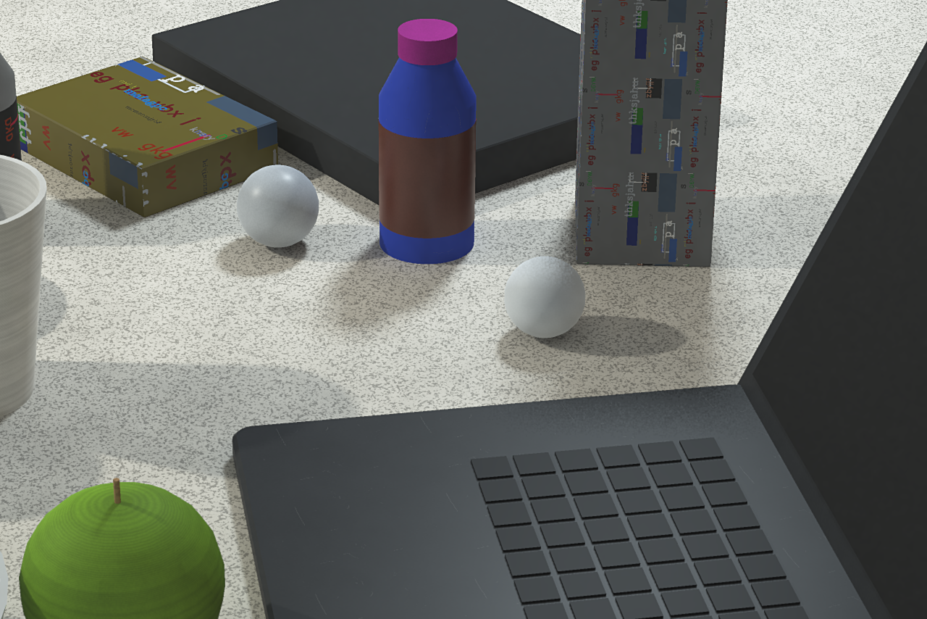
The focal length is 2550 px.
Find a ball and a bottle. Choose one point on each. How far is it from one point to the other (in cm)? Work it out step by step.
Ball: pixel (544, 296), depth ≈ 122.3 cm
Bottle: pixel (426, 148), depth ≈ 128.4 cm
Gap in the image plane ≈ 9.4 cm
Depth gap = 128.4 − 122.3 = 6.1 cm
Distance = √(gap in the image plane² + depth gap²) = √(9.4² + 6.1²) = 11.2 cm
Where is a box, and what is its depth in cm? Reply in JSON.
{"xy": [145, 135], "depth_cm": 138.1}
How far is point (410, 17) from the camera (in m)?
1.545
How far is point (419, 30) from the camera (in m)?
1.280
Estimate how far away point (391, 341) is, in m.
1.243
